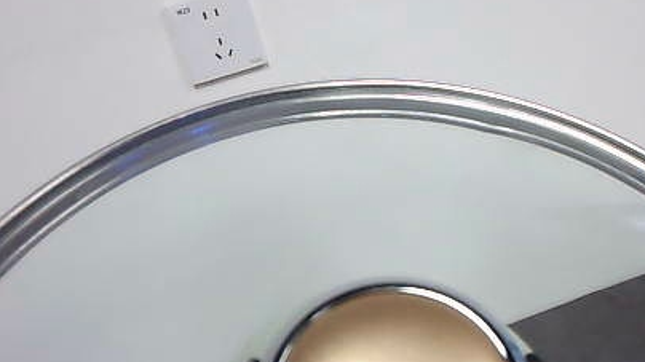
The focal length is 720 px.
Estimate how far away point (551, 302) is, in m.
0.831
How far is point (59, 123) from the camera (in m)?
0.713
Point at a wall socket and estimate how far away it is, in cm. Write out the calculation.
Pixel: (216, 35)
Endpoints: (174, 49), (256, 23)
Size in pixels = √((256 - 174)² + (49 - 23)²) = 86 px
True size ≈ 8.1 cm
Distance = focal length · true size / size in pixels = 720 · 8.1 / 86 = 67.8 cm
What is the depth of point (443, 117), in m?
0.210
